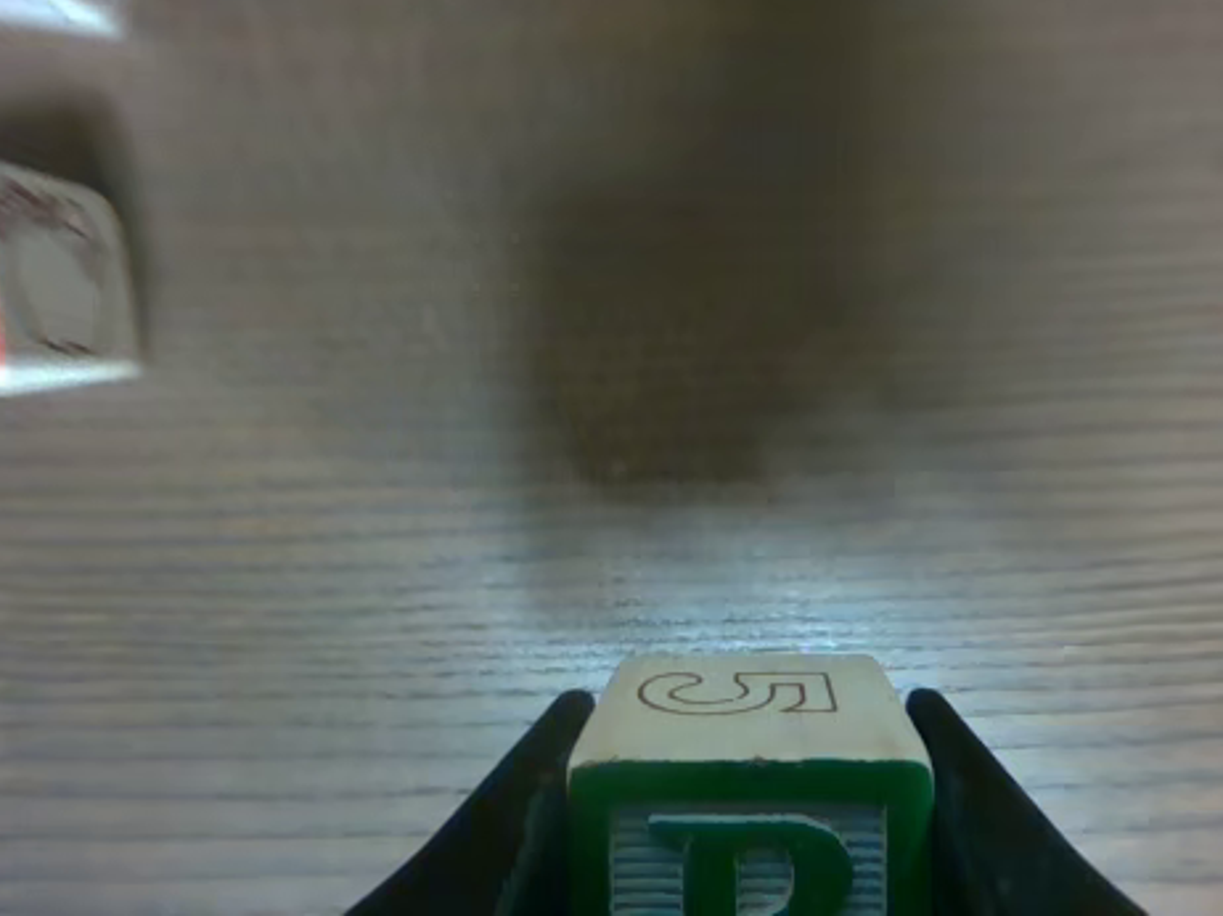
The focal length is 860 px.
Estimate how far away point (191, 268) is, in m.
0.143
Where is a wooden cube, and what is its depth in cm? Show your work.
Pixel: (753, 766)
Edge pixels: (570, 784), (930, 784)
Size in the image = 930 - 570 = 360 px
Real size ≈ 2.9 cm
Depth = focal length · real size / size in the image = 860 · 2.9 / 360 = 6.9 cm
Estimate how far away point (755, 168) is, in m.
0.145
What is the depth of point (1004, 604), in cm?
15.2
